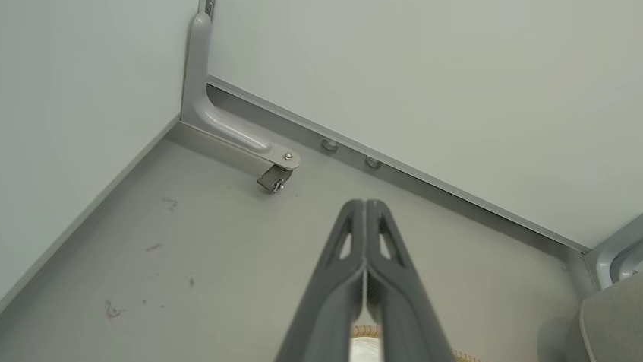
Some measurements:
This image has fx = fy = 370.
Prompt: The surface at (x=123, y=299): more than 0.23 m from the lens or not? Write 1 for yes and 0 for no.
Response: 1

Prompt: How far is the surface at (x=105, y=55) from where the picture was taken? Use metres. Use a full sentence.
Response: The z-distance from the camera to the surface at (x=105, y=55) is 0.370 m.

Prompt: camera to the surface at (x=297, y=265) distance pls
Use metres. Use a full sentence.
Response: The z-distance from the camera to the surface at (x=297, y=265) is 0.605 m.

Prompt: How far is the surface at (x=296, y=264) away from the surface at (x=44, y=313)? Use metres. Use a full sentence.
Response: The distance of the surface at (x=296, y=264) from the surface at (x=44, y=313) is about 0.329 m.

